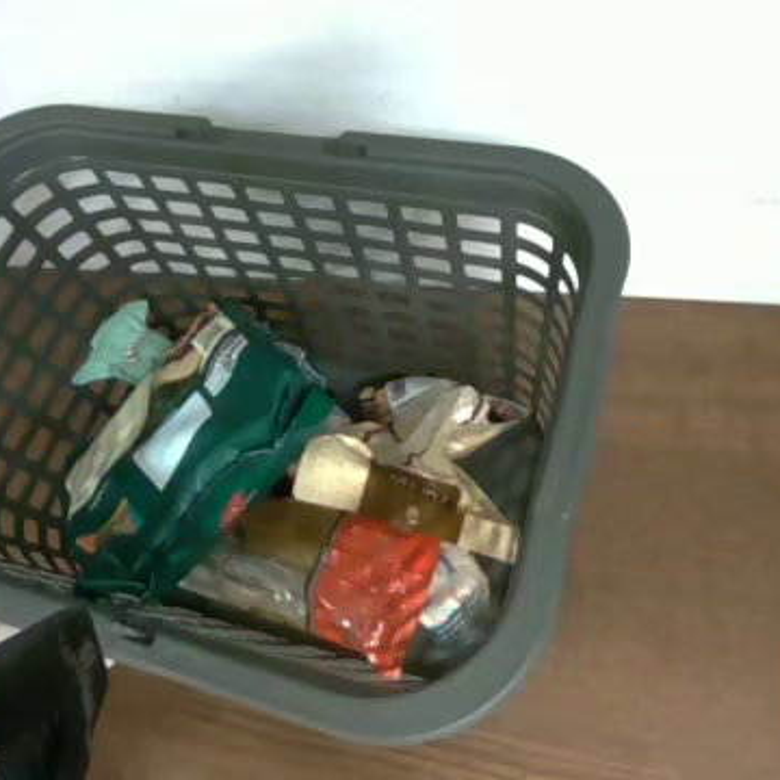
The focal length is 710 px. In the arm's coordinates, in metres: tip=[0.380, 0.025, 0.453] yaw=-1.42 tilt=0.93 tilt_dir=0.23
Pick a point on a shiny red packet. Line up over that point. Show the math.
Shiny red packet: pixel (378, 564)
Going straight down, the gripper lands at: (526, 746)
Gap right in the picture ~ -0.089 m
Gap up in the picture ~ 0.102 m
Picture right, in the arm's axes = (cos(yaw), sin(yaw)) = (cos(-1.42), sin(-1.42)) = (0.150, -0.989)
Picture up, in the arm's axes = (-sin(yaw), cos(yaw)) = (0.989, 0.150)
Move = gap right * picture right + gap up * picture up = -0.089 * (0.150, -0.989) + 0.102 * (0.989, 0.150) = (0.088, 0.103) m
Goal = tip + move = (0.380, 0.025) + (0.088, 0.103) = (0.468, 0.128) m
Length of the move = sqrt(0.088**2 + 0.103**2) = 0.135 m
Lined up already (within 0.02 m)? 0.135 >= 0.02, so no
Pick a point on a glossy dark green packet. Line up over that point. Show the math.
Glossy dark green packet: pixel (204, 436)
Going straight down, the gripper lands at: (526, 746)
Gap right in the picture ~ -0.192 m
Gap up in the picture ~ 0.171 m
Picture right, in the arm's axes = (cos(yaw), sin(yaw)) = (cos(-1.42), sin(-1.42)) = (0.150, -0.989)
Picture up, in the arm's axes = (-sin(yaw), cos(yaw)) = (0.989, 0.150)
Move = gap right * picture right + gap up * picture up = -0.192 * (0.150, -0.989) + 0.171 * (0.989, 0.150) = (0.140, 0.216) m
Goal = tip + move = (0.380, 0.025) + (0.140, 0.216) = (0.520, 0.241) m
Length of the move = sqrt(0.140**2 + 0.216**2) = 0.257 m
Lined up already (within 0.02 m)? 0.257 >= 0.02, so no
